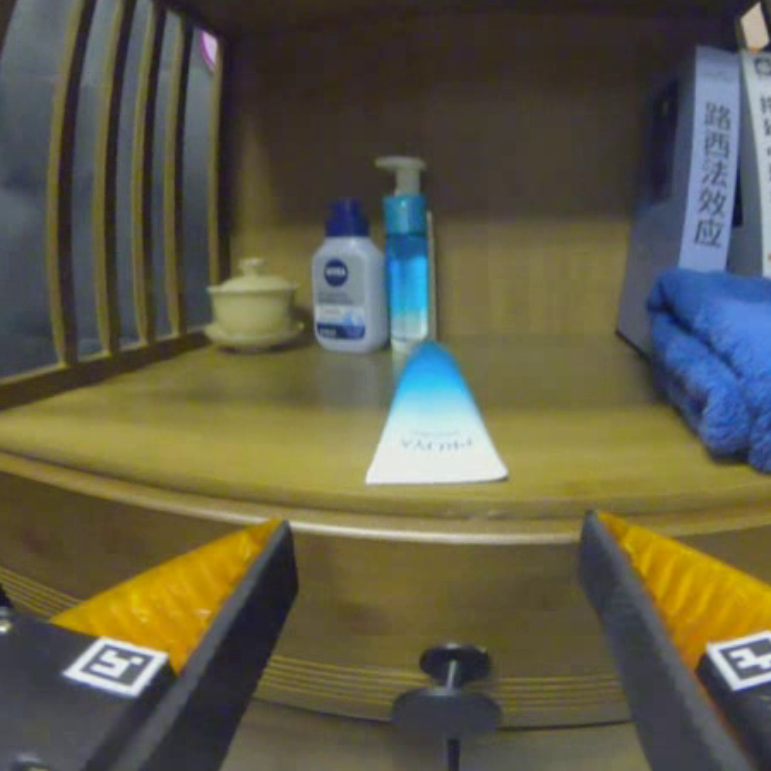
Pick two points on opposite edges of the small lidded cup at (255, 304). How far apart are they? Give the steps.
Real size ≈ 8.2 cm
Edge pixels: (211, 304), (304, 304)
Apparent size = 304 - 211 = 93 px
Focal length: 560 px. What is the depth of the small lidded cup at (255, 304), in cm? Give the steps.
Depth = focal length × real size / apparent size = 560 × 8.2 / 93 = 49.4 cm
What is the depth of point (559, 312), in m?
0.533
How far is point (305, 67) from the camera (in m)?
0.522
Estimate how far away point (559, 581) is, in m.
0.158
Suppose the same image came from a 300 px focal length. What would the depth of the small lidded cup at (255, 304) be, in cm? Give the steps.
Depth = focal length × real size / apparent size = 300 × 8.2 / 93 = 26.5 cm
